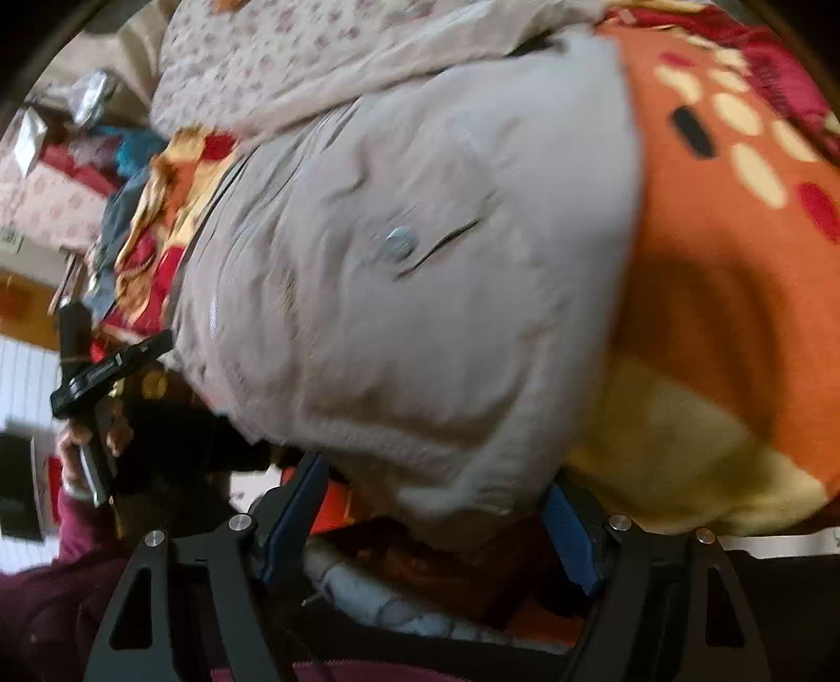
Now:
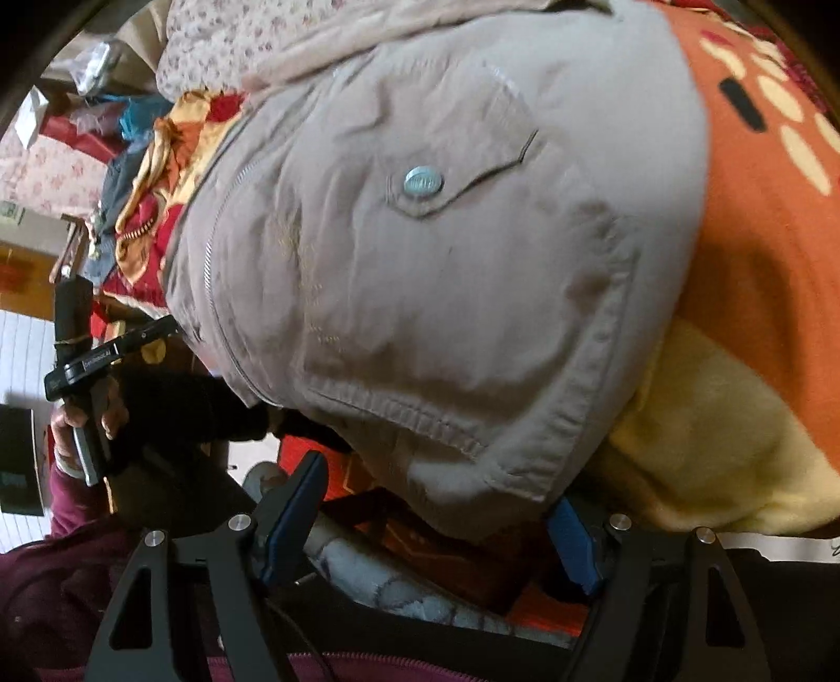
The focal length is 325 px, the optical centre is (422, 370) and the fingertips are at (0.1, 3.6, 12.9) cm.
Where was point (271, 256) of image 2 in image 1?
[270, 311]
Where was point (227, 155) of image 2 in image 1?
[224, 204]
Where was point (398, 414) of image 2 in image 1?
[384, 446]
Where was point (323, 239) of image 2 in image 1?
[316, 298]
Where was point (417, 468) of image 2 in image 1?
[404, 491]
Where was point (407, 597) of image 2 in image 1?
[407, 616]
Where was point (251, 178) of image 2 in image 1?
[248, 234]
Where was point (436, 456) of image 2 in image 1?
[419, 480]
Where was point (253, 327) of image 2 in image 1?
[256, 373]
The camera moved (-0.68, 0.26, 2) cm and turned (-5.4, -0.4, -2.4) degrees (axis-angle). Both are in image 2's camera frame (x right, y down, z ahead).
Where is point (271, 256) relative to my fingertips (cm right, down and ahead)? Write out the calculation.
Same point in image 1: (270, 311)
Lens distortion: too large to triangulate
Depth ≈ 12.7 cm
Right of the camera ≈ -6.7 cm
Down from the camera ≈ -5.1 cm
From the fingertips = (right, down, depth) - fingertips = (-6.7, -5.1, 12.7) - (0.1, 3.6, 12.9) = (-6.8, -8.7, -0.2) cm
Between the fingers? no
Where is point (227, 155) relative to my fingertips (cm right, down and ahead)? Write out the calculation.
Same point in image 1: (224, 204)
Lens distortion: too large to triangulate
Depth ≈ 17.1 cm
Right of the camera ≈ -14.8 cm
Down from the camera ≈ -16.3 cm
From the fingertips = (right, down, depth) - fingertips = (-14.8, -16.3, 17.1) - (0.1, 3.6, 12.9) = (-14.9, -19.9, 4.2) cm
Between the fingers? no
